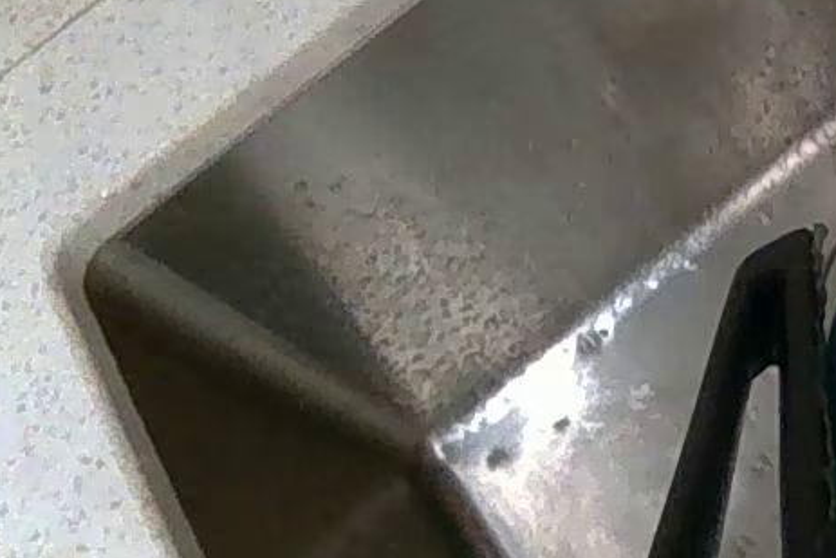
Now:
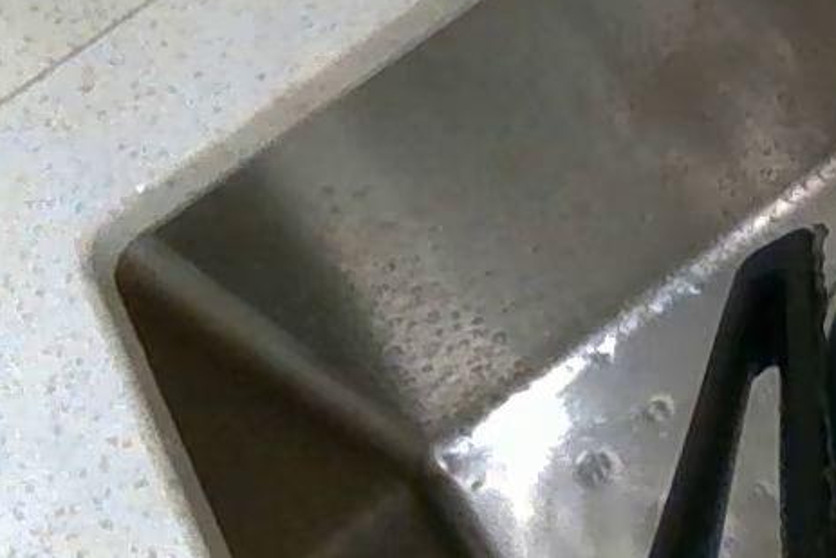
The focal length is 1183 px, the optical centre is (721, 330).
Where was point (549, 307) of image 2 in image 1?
[542, 289]
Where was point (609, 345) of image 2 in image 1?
[606, 324]
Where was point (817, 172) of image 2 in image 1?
[810, 137]
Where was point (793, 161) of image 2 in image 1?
[786, 127]
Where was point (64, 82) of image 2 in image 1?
[22, 83]
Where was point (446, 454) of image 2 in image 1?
[444, 443]
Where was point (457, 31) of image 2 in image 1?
[424, 12]
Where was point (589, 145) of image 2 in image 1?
[570, 123]
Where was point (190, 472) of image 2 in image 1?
[166, 489]
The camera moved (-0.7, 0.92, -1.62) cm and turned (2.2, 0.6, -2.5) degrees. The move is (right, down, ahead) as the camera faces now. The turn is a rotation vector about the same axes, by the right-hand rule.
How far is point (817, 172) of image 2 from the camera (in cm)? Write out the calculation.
Match in image 1: (810, 137)
Lens distortion: small
With the camera's turn undone = (810, 137) rotated by (-2.2, -0.6, 2.5) degrees = (804, 187)
Parallax in y = 187 - 172 = 15 px
Pixels from centre = 187 - 330 = -143 px
Depth = (focal length * move down - pixels from centre * move ahead) / parallax = (1183 * 0.92 - (-143) * (-1.62)) / 15 = (1088.36 - 231.66) / 15 = 856.7 / 15 = 57.1 cm
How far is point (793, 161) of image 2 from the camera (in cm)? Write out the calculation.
Match in image 1: (786, 127)
Lens distortion: small
With the camera's turn undone = (786, 127) rotated by (-2.2, -0.6, 2.5) degrees = (781, 176)
Parallax in y = 176 - 161 = 15 px
Pixels from centre = 176 - 330 = -154 px
Depth = (focal length * move down - pixels from centre * move ahead) / parallax = (1183 * 0.92 - (-154) * (-1.62)) / 15 = (1088.36 - 249.48) / 15 = 838.88 / 15 = 55.9 cm
